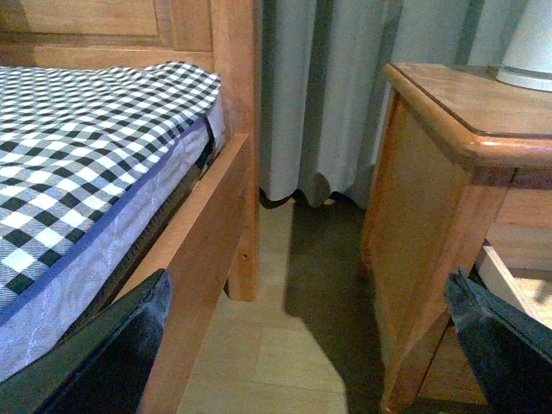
Q1. What's the camera depth reading for the bedding @ column 78, row 129? Roughly is fine. Tell me briefly.
A1. I'd say 287 millimeters.

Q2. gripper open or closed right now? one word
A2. Open

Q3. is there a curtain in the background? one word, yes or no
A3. Yes

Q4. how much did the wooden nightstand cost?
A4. Can't tell the nightstand's price from a photo.

